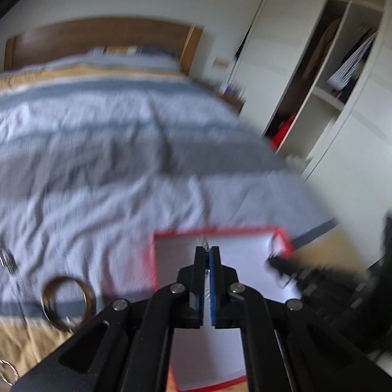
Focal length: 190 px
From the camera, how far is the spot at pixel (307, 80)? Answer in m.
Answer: Its depth is about 0.994 m.
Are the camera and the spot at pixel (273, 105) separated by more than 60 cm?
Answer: Yes
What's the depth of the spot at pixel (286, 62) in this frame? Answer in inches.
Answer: 40.5 in or so.
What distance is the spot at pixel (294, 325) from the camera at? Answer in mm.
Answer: Close to 49 mm.
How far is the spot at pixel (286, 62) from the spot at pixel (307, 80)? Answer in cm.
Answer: It's about 22.2 cm.
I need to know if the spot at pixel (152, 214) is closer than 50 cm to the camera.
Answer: Yes
